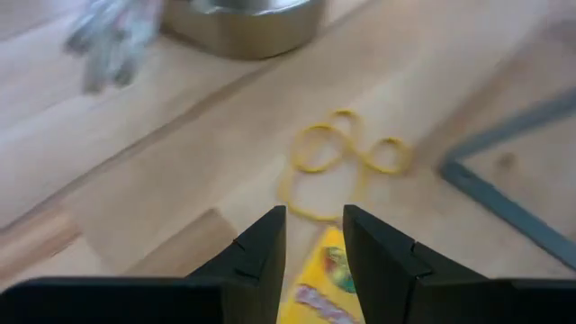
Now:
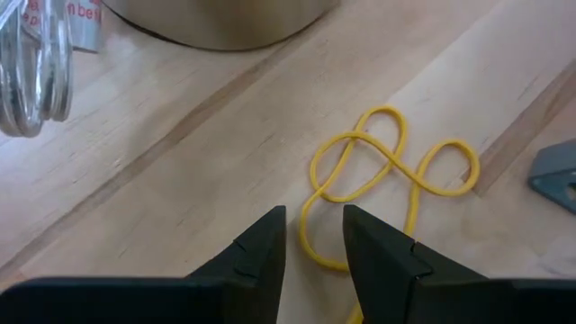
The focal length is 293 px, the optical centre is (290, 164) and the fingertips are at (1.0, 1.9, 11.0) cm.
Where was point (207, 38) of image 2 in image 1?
[220, 44]
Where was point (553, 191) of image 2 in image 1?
[455, 178]
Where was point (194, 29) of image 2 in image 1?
[212, 36]
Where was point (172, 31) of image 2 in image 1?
[198, 35]
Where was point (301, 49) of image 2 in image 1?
[284, 64]
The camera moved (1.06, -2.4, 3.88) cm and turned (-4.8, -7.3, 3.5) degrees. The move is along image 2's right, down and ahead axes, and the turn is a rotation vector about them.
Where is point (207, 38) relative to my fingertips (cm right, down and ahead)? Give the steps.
In image 1: (220, 44)
Lens distortion: small
With the camera's turn undone = (220, 44) rotated by (4.8, 7.3, -3.5) degrees = (249, 21)
Disparity in x = 249 − 207 = 42 px
Pixels from centre = 249 − 290 = -41 px
Depth = (focal length × move right − pixels from centre × move ahead) / disparity = (293 × 1.06 − (-41) × 3.88) / 42 = (310.58 − (-159.08)) / 42 = 469.66 / 42 = 11.2 cm
Right of the camera = (x − centre x) × depth / focal length = (207 − 290) × 11.2 / 293 = -3.2 cm
Down from the camera = (y − centre y) × depth / focal length = (38 − 164) × 11.2 / 293 = -4.8 cm
Offset = (right, down, depth) − fingertips = (-3.2, -4.8, 11.2) − (1.0, 1.9, 11.0) = (-4.2, -6.7, 0.2) cm
Between the fingers? no
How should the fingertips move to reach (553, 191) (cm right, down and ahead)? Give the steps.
In image 1: (455, 178)
Lens distortion: small
With the camera's turn undone = (455, 178) rotated by (4.8, 7.3, -3.5) degrees = (508, 141)
Disparity in y = 141 − 191 = -50 px
Pixels from centre = 141 − 164 = -23 px
Depth = (focal length × move down − pixels from centre × move ahead) / disparity = (293 × (-2.4) − (-23) × 3.88) / (-50) = (-703.2 − (-89.24)) / (-50) = -613.96 / (-50) = 12.3 cm
Right of the camera ≈ 11.2 cm
Down from the camera ≈ 1.1 cm
Offset = (right, down, depth) − fingertips = (11.2, 1.1, 12.3) − (1.0, 1.9, 11.0) = (10.2, -0.8, 1.3) cm
Between the fingers? no
